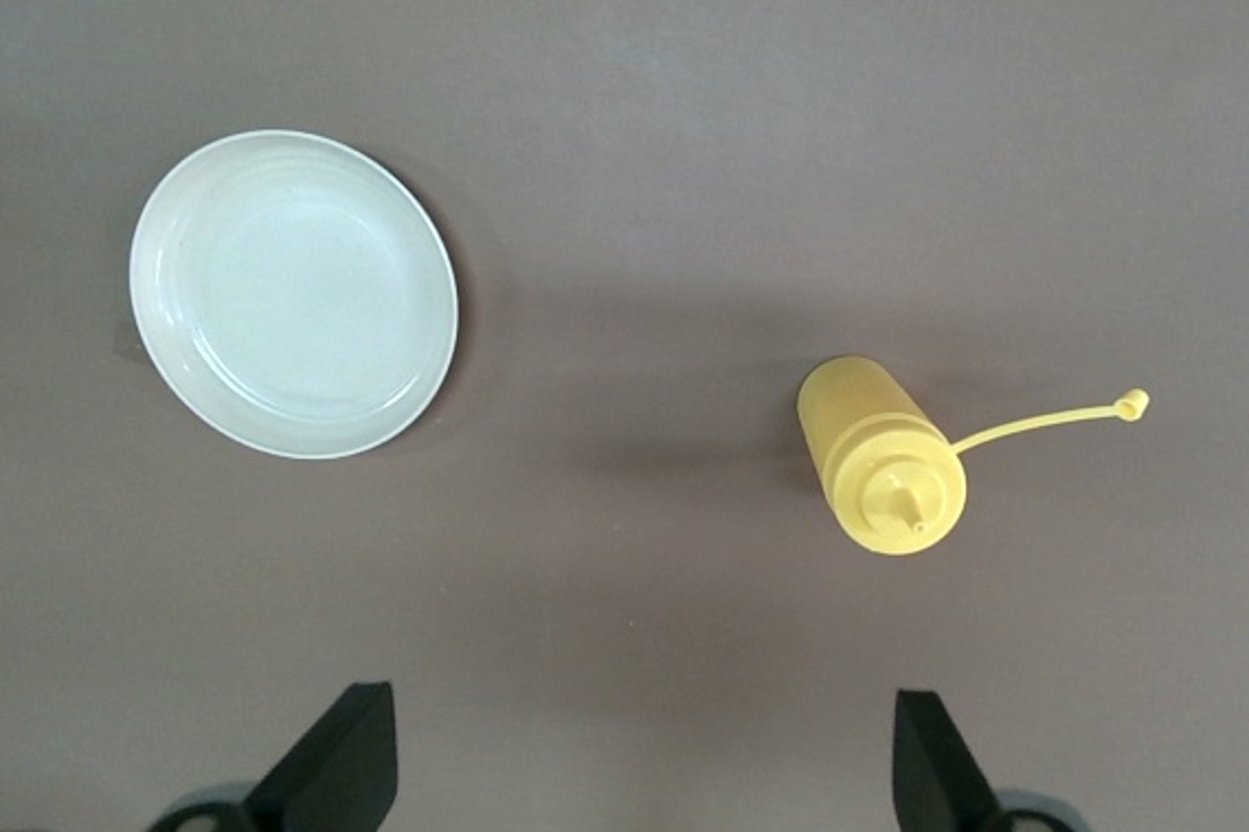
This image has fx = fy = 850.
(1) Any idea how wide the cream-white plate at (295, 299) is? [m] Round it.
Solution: 0.20 metres
